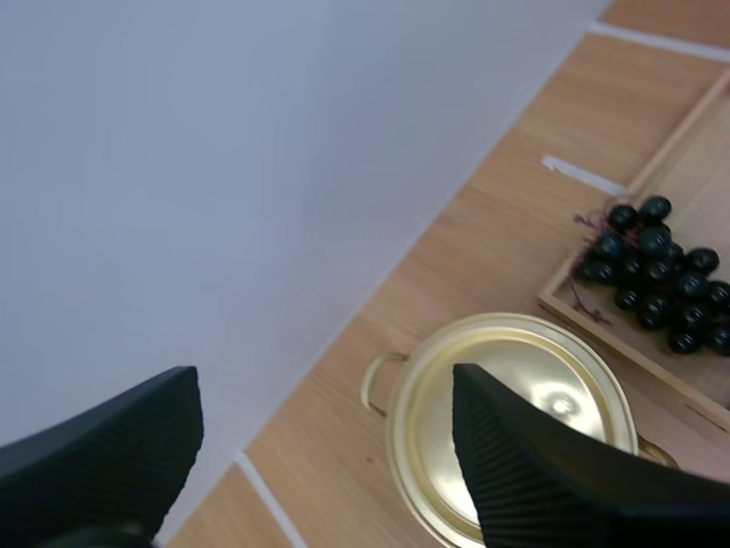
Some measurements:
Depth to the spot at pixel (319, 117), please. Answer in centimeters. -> About 31.8 cm from the camera.
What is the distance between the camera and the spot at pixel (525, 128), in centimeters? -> Close to 51.9 cm.
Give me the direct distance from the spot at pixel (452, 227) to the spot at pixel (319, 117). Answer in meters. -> Around 0.244 m.
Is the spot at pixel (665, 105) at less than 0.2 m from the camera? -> No
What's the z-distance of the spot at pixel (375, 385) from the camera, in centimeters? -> Depth: 48.4 cm.
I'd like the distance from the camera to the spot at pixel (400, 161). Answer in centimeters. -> The camera is 39.8 cm from the spot at pixel (400, 161).
